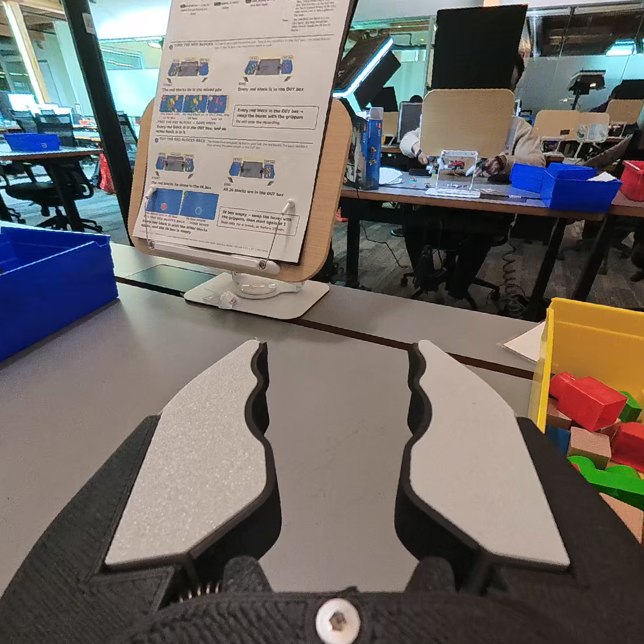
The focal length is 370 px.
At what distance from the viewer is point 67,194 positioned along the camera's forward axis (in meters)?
3.259

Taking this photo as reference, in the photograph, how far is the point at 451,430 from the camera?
0.084m

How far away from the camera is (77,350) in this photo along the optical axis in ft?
1.679

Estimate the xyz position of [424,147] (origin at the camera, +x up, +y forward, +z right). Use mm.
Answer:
(722, 1655, 444)

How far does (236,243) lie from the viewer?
53.8 cm

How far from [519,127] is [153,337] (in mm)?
2192

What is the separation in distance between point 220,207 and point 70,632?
0.553 metres

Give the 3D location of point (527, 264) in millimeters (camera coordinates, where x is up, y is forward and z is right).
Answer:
(454, 3096, 1730)

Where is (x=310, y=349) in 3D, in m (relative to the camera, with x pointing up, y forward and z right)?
(-0.042, 0.514, -0.014)

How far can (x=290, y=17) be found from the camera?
535 millimetres

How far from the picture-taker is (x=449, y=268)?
2191mm

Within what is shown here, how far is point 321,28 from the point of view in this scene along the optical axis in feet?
1.694

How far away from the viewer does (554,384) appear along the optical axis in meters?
0.350

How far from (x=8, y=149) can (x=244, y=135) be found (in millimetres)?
3601

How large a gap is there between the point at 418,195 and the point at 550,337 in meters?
1.379

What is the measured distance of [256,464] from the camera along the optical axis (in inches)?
2.99
